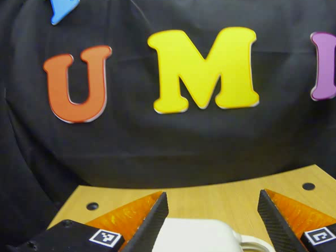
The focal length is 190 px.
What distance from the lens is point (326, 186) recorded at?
44.2cm

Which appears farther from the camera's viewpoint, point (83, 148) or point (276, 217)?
point (83, 148)

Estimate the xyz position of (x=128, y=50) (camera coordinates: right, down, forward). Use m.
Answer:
(-0.139, -0.260, 0.510)

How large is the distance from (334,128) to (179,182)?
676 millimetres

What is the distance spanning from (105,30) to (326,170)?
1.105 m

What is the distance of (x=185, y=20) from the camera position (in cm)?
46.2

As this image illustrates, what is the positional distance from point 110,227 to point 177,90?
0.482m

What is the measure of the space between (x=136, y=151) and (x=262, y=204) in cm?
52.5

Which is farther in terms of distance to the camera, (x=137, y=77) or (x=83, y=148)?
(x=83, y=148)

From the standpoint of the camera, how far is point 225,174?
2.005 ft

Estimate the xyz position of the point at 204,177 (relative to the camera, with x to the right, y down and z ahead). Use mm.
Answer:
(125, 216, 622)

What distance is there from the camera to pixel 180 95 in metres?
0.533

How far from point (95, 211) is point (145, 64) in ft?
1.961

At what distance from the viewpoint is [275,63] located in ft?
1.526

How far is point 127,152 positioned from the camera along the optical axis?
612mm

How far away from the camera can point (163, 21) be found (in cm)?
47.0

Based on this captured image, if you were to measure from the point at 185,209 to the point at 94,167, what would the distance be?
38.3 cm

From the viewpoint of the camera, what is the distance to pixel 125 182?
659mm

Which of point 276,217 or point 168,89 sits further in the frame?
point 168,89

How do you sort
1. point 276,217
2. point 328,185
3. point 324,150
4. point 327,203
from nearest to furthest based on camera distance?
point 276,217 < point 327,203 < point 328,185 < point 324,150

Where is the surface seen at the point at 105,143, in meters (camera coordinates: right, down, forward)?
(-0.224, 0.072, 0.612)

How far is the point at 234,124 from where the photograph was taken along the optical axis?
0.543m

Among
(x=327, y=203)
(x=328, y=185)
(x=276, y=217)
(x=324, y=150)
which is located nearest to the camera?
(x=276, y=217)
